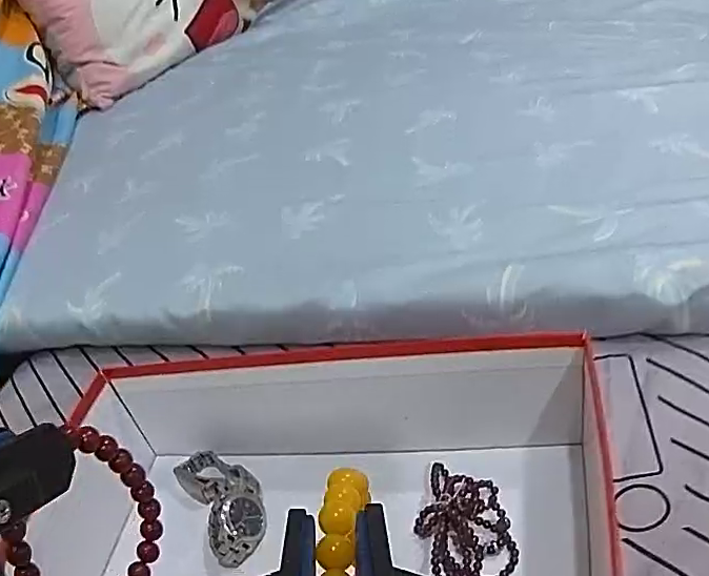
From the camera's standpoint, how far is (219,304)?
1.229ft

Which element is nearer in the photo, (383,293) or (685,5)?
(383,293)

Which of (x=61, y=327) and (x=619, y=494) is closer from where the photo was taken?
(x=619, y=494)

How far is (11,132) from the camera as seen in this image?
61.6 centimetres

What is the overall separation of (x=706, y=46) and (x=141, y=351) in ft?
1.985

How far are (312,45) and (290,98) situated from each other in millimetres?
197

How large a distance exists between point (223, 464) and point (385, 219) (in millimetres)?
182

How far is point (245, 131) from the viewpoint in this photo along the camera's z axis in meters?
0.584

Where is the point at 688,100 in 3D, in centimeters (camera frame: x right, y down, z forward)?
(26.9, -15.9, 46.7)

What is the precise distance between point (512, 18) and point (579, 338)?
605mm

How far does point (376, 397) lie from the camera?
28.0 centimetres

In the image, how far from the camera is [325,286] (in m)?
0.362

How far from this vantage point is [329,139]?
52.7 cm

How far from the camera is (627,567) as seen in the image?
0.221 metres

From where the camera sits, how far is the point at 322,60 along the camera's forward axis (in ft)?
2.375

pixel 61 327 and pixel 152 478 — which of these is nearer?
pixel 152 478

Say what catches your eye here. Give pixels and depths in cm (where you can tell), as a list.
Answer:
- small dark purple bead bracelet [466,527]
- dark red bead bracelet [135,537]
- red box [599,506]
- silver watch [229,516]: 27.7 cm

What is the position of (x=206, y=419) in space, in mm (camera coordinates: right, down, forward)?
(-72, 63, 308)
